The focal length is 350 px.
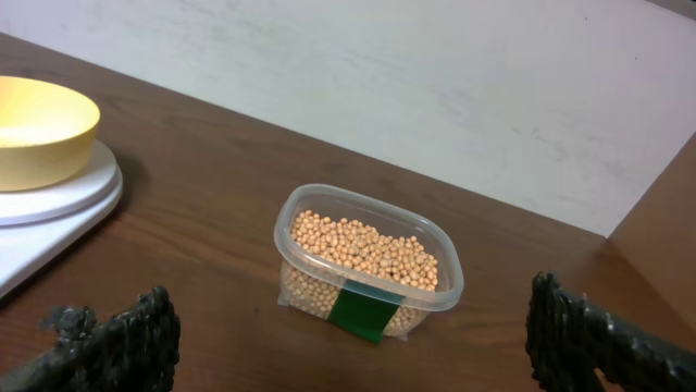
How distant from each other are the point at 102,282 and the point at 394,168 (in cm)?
46.0

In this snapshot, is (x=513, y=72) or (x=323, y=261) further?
(x=513, y=72)

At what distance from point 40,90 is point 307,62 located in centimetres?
35.1

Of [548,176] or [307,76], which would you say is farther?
[548,176]

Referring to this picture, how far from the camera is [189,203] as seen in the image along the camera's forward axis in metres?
0.372

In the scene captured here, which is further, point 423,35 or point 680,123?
point 680,123

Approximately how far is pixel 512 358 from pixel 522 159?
0.406 metres

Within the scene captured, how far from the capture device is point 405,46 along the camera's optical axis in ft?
1.797

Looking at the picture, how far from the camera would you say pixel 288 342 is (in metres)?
0.274

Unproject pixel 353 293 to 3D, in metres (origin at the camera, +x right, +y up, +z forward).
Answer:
(0.007, -0.075, 0.266)

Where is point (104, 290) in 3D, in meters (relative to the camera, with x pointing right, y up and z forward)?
(-0.180, -0.072, 0.262)

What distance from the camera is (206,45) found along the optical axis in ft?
1.827

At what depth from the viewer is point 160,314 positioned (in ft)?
0.294

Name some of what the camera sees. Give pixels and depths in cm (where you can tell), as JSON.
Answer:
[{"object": "scale", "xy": [45, 235], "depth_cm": 25.7}, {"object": "beans", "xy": [364, 249], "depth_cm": 30.2}, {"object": "bowl", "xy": [32, 130], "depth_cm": 31.1}, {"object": "clear plastic tub", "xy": [436, 299]}]

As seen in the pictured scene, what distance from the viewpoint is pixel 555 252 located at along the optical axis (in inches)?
21.77

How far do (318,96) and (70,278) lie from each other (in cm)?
43.0

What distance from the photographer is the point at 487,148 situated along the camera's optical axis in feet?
2.050

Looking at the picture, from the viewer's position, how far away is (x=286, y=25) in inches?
21.24
